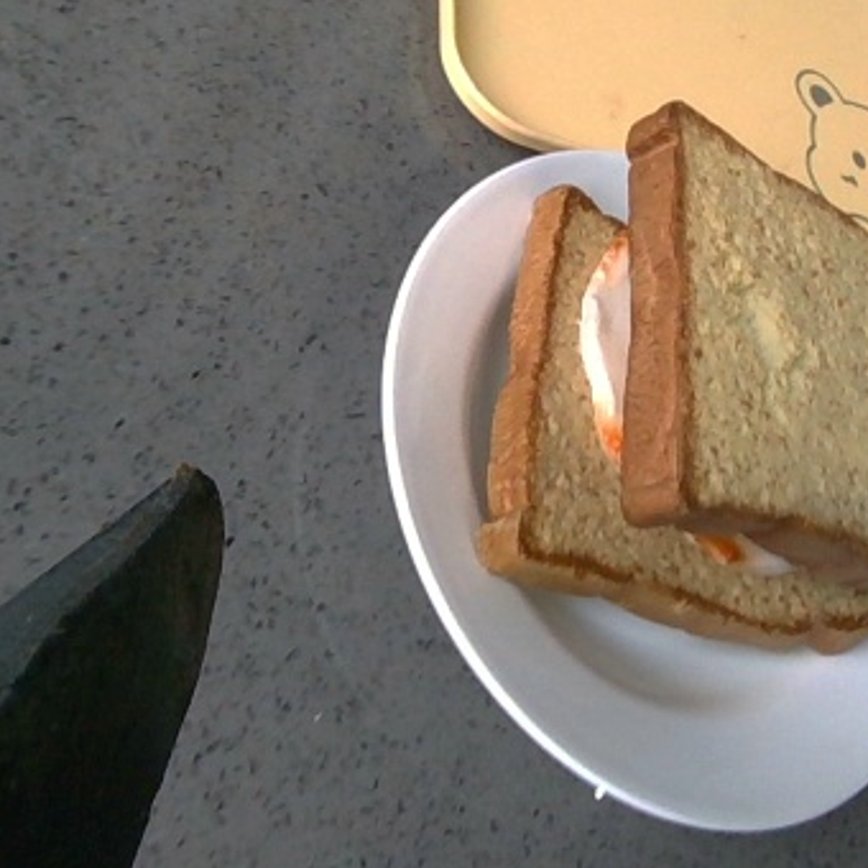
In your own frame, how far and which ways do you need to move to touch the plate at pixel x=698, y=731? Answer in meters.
right 0.034, then down 0.159, then forward 0.092
